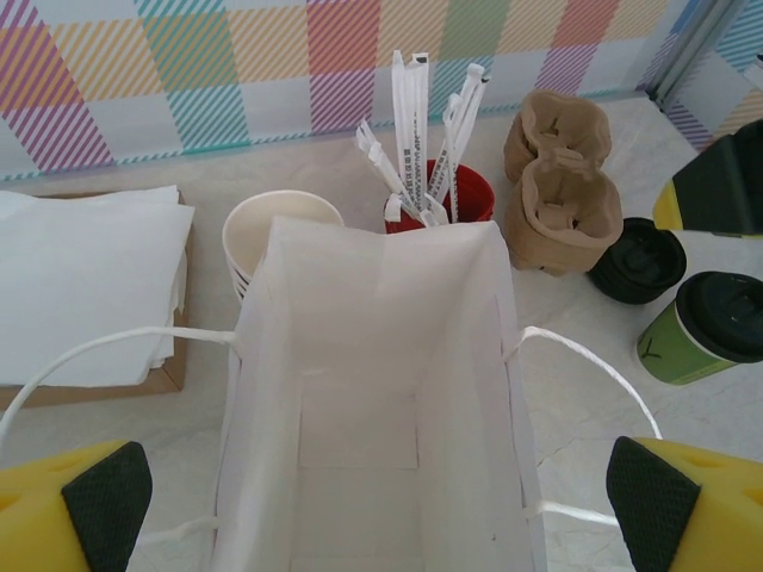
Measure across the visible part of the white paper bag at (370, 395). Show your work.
True size ≈ 12.2 cm
Endpoints: (228, 395), (521, 395)
Apparent size = 521 - 228 = 293 px
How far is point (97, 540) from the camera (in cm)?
7.7
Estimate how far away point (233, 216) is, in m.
0.344
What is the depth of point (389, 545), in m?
0.391
